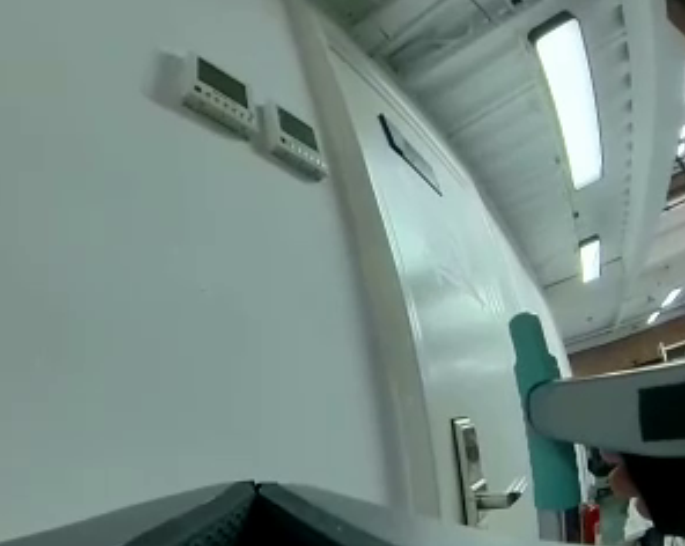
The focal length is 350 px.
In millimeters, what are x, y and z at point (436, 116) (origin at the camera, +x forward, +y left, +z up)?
(2087, -580, 930)

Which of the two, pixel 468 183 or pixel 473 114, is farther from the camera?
pixel 473 114

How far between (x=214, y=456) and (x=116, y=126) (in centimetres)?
25.2

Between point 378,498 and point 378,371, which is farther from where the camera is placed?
point 378,371

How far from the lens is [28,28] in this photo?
0.18 meters

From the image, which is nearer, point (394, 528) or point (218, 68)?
point (394, 528)

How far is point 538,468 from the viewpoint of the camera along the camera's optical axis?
15.5 centimetres

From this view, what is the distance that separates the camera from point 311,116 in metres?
0.53

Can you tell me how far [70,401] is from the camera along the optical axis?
0.425ft

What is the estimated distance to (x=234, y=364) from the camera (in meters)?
0.23

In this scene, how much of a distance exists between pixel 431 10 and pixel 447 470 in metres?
1.40

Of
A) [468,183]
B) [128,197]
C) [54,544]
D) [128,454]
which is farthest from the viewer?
[468,183]

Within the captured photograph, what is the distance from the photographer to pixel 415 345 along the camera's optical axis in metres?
0.41

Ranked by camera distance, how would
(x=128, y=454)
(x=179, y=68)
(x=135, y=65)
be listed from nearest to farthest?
(x=128, y=454) → (x=135, y=65) → (x=179, y=68)

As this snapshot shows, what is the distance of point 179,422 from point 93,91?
0.26 meters

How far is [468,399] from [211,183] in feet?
1.84

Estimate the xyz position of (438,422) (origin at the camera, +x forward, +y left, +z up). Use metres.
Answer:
(0.475, -0.142, -0.206)

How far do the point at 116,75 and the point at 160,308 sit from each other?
21.8cm

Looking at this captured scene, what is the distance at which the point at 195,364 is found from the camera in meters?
0.20

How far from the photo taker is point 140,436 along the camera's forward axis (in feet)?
0.50

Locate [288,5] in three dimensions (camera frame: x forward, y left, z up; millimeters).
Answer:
(764, 99, 661)

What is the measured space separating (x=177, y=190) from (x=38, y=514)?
233mm

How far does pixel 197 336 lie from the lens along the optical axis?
8.31 inches
